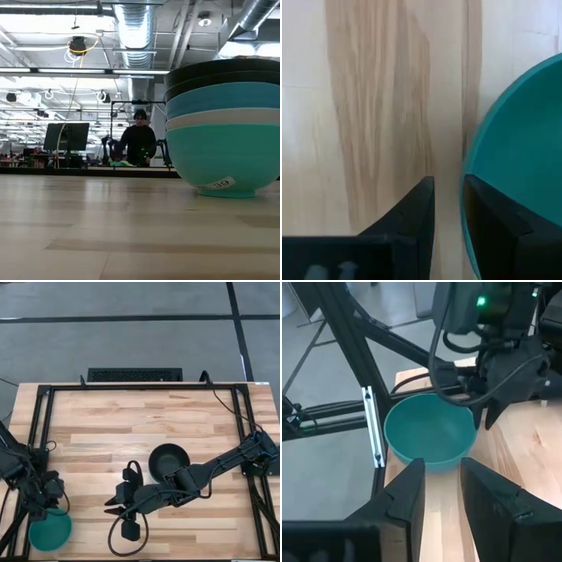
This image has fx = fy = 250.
point <332, 462>-the teal-green bowl seen at <429, 433> closer to camera:
The teal-green bowl seen at <429, 433>
depth of point <499, 459>:
42.4 cm
deeper of point <430, 415> and point <402, 328>:
Point <402, 328>
sensor-to-point <479, 529> distance:
8.4 cm
point <532, 366> z-depth:
28.4 cm
point <359, 538> observed depth:
3.4 cm
